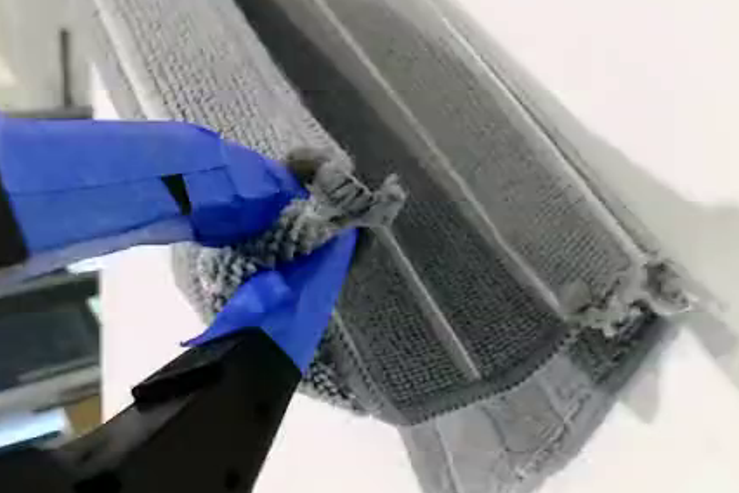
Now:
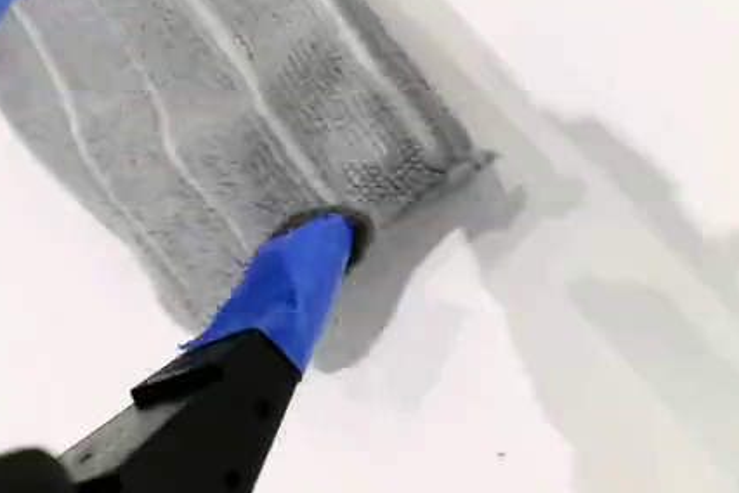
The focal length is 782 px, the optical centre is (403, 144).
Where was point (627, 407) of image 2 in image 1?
out of view
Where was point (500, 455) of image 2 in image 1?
out of view
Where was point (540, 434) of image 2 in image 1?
out of view
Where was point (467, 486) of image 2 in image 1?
out of view
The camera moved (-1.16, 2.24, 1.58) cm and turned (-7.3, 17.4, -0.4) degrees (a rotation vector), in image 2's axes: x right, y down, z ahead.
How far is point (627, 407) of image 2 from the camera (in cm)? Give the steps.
Match in image 1: out of view, so can't triangulate
Depth by eye ≈ 17.3 cm
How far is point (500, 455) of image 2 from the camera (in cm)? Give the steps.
Match in image 1: out of view, so can't triangulate
Depth by eye ≈ 19.4 cm
